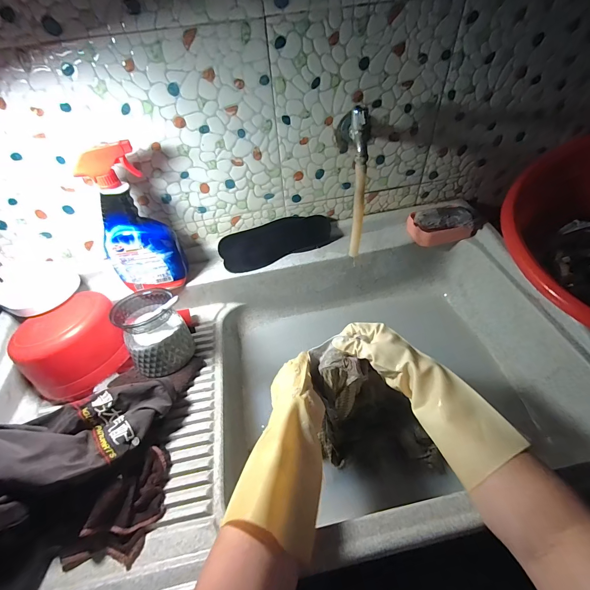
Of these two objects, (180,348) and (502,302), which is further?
(502,302)

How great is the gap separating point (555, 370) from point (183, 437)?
1.984ft

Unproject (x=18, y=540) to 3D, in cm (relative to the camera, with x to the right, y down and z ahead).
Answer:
(-30.4, 27.0, 33.9)

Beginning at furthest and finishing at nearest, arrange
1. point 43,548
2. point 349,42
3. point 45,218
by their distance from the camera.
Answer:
point 45,218, point 349,42, point 43,548

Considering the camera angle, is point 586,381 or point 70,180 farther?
point 70,180

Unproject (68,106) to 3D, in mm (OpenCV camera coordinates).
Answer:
(-335, -280, 457)

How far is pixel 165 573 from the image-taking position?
13.04 inches

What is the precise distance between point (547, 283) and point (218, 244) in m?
0.612

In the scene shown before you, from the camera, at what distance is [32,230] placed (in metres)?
0.573

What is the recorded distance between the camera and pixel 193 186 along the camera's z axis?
57.6cm

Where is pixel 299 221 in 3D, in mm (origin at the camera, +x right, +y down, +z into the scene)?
(10, -159, 662)

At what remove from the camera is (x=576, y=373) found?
473 millimetres

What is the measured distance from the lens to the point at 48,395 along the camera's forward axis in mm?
527

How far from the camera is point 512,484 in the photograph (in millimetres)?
314

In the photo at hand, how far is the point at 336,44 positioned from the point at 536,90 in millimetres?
391

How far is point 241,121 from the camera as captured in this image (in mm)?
513

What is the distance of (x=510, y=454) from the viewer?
0.326 metres

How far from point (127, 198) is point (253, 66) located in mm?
286

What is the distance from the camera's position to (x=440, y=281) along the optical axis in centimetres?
72.8

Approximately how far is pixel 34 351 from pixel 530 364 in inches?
32.43

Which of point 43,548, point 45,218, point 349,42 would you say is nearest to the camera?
point 43,548

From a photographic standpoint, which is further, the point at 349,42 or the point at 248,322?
the point at 248,322

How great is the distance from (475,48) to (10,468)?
33.89 inches
